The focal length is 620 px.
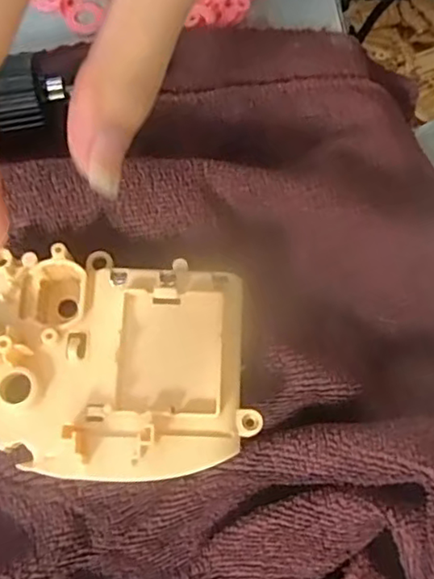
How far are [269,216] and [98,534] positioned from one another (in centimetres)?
12.8

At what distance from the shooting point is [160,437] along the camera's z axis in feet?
0.600

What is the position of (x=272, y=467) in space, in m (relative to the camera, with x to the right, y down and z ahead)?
(0.019, 0.060, 0.205)

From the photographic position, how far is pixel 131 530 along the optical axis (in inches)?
8.46

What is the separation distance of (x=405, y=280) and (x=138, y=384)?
0.393 feet

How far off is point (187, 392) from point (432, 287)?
11.8 centimetres

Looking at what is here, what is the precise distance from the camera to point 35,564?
0.197m

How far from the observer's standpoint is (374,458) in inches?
7.40

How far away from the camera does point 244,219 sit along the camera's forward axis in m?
0.227

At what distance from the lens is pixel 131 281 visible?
0.651ft

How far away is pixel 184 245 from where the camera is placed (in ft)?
0.724

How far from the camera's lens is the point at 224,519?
21.9 centimetres

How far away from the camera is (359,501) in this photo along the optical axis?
0.639 feet

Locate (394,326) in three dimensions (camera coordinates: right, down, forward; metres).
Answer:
(0.072, 0.015, 0.247)

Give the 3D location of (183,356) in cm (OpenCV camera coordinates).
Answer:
(-1.0, 2.1, 19.3)
